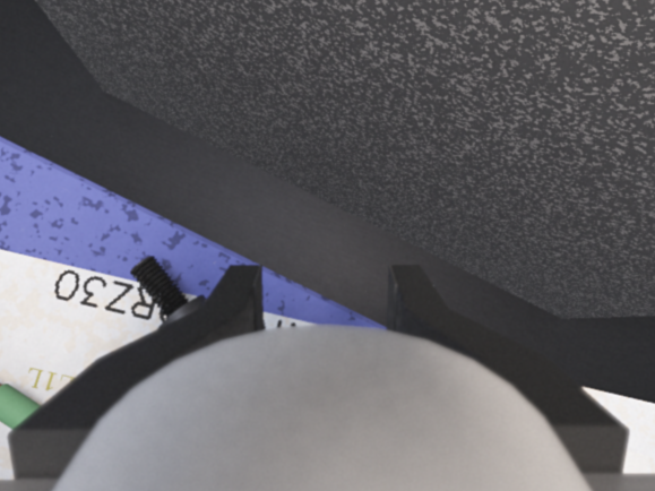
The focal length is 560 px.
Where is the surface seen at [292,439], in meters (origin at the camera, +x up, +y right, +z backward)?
(-0.016, -0.003, -0.046)

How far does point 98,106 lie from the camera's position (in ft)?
3.833

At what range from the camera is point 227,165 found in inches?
46.15

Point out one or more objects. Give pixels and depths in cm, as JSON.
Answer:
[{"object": "bolt", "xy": [164, 291], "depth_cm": 22.6}]

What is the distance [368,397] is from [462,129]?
57.9cm

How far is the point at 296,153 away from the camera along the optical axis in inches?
37.57

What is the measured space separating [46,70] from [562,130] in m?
1.076

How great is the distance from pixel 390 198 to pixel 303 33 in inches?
16.97

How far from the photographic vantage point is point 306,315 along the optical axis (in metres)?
0.246

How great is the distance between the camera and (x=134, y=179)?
1153 mm

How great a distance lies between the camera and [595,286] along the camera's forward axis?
2.894 feet

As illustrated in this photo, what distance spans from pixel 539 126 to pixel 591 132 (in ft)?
0.157

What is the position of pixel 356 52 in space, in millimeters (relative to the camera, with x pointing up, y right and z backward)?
(192, 29, -547)

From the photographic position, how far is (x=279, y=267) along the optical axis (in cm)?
115.1

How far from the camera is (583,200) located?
2.036 feet
